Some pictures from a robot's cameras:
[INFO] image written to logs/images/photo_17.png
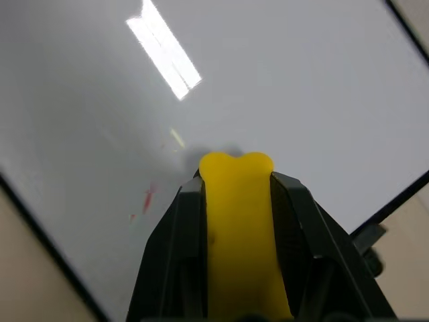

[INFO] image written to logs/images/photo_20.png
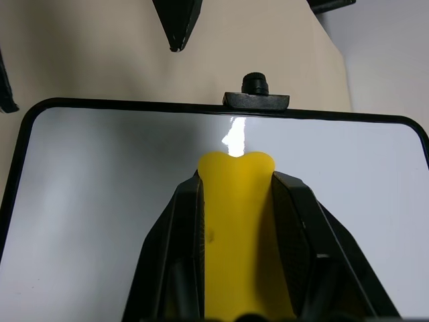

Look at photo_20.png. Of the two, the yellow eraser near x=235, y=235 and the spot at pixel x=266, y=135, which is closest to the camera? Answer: yellow eraser near x=235, y=235
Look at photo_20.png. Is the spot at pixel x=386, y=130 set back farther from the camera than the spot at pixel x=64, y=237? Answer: Yes.
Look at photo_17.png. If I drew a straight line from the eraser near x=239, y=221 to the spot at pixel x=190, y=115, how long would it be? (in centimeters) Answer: 5.7
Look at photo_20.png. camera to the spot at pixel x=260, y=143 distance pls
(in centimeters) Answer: 12.1
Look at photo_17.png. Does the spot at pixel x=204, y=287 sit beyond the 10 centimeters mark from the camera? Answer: No.
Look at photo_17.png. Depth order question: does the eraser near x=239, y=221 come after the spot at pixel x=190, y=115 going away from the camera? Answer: No.
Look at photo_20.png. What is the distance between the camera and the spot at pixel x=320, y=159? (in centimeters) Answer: 12.1
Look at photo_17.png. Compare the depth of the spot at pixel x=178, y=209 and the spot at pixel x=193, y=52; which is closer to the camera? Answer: spot at pixel x=178, y=209
